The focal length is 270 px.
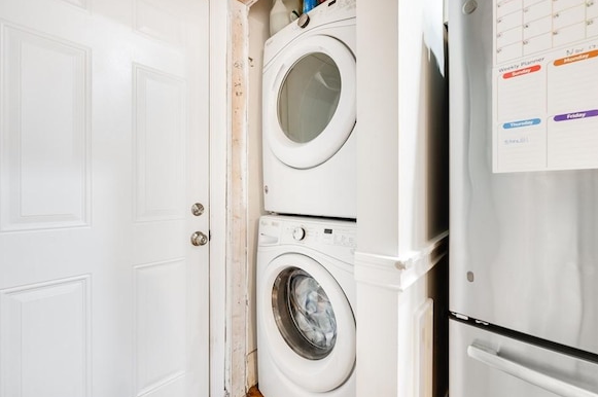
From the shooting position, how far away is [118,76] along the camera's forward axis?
97 cm

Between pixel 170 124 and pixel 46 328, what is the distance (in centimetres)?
81

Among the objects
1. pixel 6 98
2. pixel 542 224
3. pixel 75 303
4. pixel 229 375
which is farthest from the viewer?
pixel 229 375

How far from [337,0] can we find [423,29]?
0.42 m

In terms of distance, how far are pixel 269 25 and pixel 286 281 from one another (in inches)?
55.1

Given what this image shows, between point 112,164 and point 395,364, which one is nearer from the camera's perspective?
point 395,364

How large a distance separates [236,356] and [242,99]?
1286mm

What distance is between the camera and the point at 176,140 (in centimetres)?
114

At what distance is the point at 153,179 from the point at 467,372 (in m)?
1.23

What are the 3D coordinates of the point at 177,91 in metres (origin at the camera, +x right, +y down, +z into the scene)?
(-0.52, -0.46, 1.13)

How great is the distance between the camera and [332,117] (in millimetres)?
1044

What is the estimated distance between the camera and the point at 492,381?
705mm

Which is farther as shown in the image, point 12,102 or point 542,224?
point 12,102

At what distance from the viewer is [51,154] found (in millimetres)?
840

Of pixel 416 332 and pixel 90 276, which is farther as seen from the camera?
pixel 90 276

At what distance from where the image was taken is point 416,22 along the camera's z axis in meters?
0.75

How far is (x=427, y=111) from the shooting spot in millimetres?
844

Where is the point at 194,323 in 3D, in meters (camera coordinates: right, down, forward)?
(-0.47, 0.56, 1.22)

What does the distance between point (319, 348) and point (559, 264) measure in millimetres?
983

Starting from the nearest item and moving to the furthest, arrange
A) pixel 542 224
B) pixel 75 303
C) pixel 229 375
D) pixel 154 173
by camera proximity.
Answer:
pixel 542 224, pixel 75 303, pixel 154 173, pixel 229 375

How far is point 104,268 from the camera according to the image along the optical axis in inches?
37.7

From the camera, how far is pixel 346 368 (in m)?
0.99

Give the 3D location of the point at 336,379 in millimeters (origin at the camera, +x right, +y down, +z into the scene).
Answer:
(140, 679, 1020)
